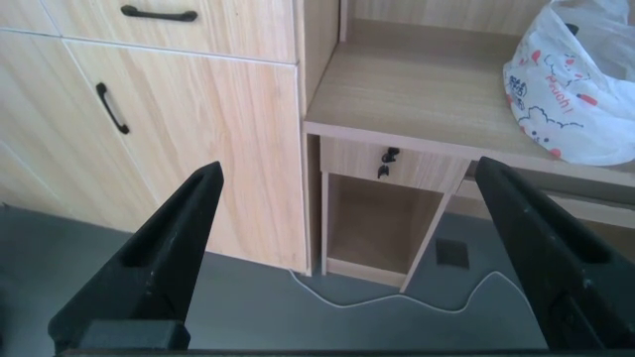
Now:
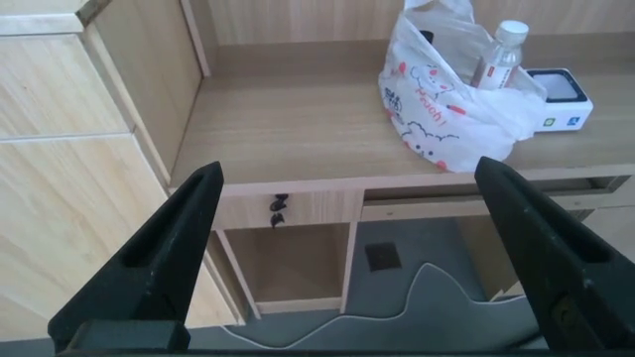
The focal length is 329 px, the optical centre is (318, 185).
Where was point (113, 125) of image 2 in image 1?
[285, 55]
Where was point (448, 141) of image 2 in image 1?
[570, 129]
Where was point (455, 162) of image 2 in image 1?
[572, 151]
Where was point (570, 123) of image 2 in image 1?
out of view
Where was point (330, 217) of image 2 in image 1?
[428, 184]
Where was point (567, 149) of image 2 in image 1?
out of view
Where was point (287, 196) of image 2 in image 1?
[398, 152]
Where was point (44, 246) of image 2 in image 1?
[191, 152]
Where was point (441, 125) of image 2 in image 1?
[566, 112]
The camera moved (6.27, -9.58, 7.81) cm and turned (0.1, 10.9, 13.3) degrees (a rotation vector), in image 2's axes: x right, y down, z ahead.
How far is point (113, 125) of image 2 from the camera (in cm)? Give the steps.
Match in image 1: (285, 55)
Lens distortion: small
Corrected for the turn = (285, 55) rotated by (-0.1, -10.9, -13.3) degrees = (189, 69)
Parallax in x = 189 - 113 = 76 px
Pixels from centre = 189 - 318 = -129 px
Depth = (focal length * move right - pixels from centre * move ahead) / parallax = (329 * 6.27 - (-129) * 7.81) / 76 = (2062.83 - (-1007.49)) / 76 = 3070.32 / 76 = 40.4 cm
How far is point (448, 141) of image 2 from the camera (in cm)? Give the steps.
Match in image 1: (570, 129)
Lens distortion: small
Corrected for the turn = (570, 129) rotated by (-0.1, -10.9, -13.3) degrees = (466, 92)
Parallax in y = 92 - 141 = -49 px
Pixels from centre = 92 - 185 = -93 px
Depth = (focal length * move down - pixels from centre * move ahead) / parallax = (329 * (-9.58) - (-93) * 7.81) / (-49) = (-3151.82 - (-726.33)) / (-49) = -2425.49 / (-49) = 49.5 cm
